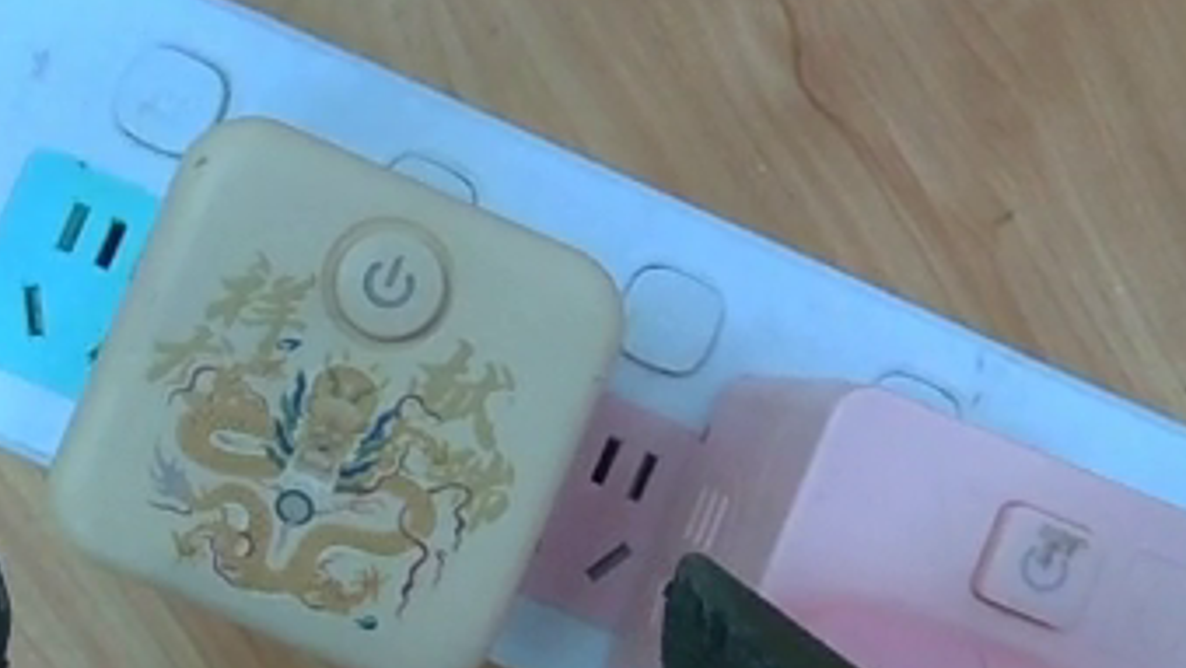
> Sweeping a sheet leftward across the whole view, which ends up covered first: the pink plug at 970,585 or the beige cube plug at 337,403? Format: JSON
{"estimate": "the pink plug"}
> To put the beige cube plug at 337,403 dead centre, is aiming the camera a bit more to the right the correct fix? Format: JSON
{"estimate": "no"}
> Sweeping a ruler's edge top-to-bottom across the picture, which object does it meet first, the beige cube plug at 337,403 or the pink plug at 970,585? Format: JSON
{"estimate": "the beige cube plug"}
